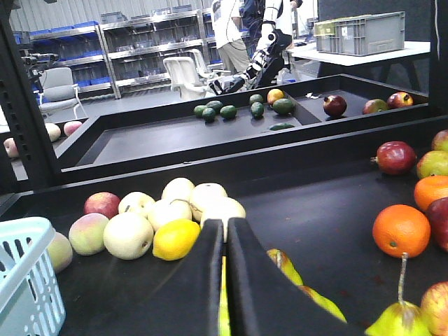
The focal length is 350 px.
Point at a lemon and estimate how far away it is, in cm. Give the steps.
Location: (176, 239)
Edge pixels: (164, 260), (184, 218)
Apparent size = √((184 - 164)² + (260 - 218)²) = 47 px
Actual size ≈ 7.8 cm
Depth = focal length × actual size / apparent size = 350 × 7.8 / 47 = 58.1 cm
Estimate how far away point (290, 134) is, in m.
0.970
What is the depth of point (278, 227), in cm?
66.0
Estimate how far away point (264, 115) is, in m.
1.446
